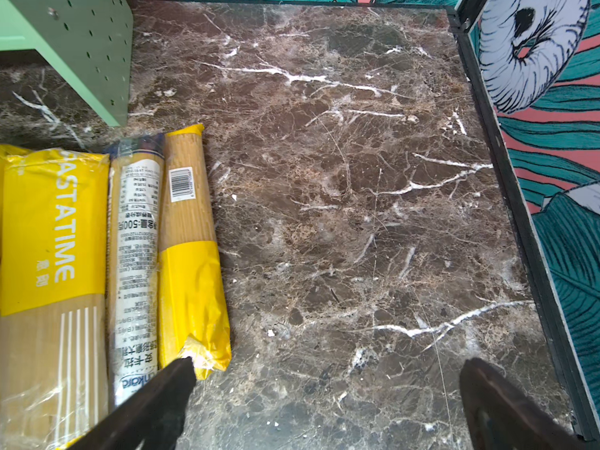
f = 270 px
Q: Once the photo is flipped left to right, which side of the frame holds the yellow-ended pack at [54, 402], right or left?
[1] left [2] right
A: [2]
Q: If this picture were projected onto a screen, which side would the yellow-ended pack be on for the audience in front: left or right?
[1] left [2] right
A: [1]
